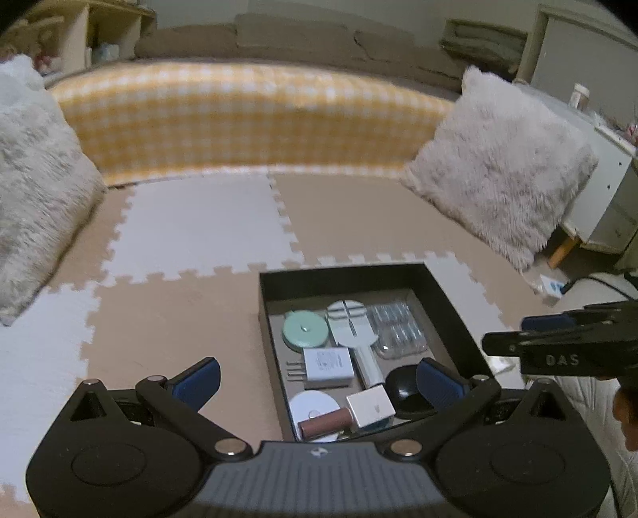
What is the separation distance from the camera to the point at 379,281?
35.1 cm

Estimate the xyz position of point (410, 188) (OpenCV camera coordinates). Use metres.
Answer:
(0.220, -0.242, 0.656)

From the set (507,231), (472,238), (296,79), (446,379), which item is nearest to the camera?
(446,379)

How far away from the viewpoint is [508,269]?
507 millimetres

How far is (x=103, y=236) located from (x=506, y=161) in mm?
746

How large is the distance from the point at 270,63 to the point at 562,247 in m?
1.476

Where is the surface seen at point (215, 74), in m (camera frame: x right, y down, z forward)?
(-0.182, -0.383, 0.401)

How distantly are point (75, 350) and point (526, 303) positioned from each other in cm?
68.8

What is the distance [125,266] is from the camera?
0.354 metres

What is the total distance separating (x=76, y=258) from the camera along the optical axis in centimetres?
34.6

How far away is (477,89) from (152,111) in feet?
2.211

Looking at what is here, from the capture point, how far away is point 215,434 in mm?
64

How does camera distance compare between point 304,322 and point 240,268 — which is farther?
point 240,268

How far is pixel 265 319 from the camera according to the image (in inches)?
10.51

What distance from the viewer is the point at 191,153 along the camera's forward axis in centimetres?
51.4

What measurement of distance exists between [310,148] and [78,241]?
1.588 feet

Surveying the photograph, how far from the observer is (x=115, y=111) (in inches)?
14.57

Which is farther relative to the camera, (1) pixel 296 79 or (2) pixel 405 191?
(2) pixel 405 191

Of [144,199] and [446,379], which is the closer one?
[446,379]

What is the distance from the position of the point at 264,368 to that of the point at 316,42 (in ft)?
5.623

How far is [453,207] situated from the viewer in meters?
0.571

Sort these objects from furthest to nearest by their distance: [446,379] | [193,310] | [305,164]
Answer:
1. [305,164]
2. [193,310]
3. [446,379]

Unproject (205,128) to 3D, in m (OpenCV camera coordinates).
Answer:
(-0.211, -0.305, 0.470)
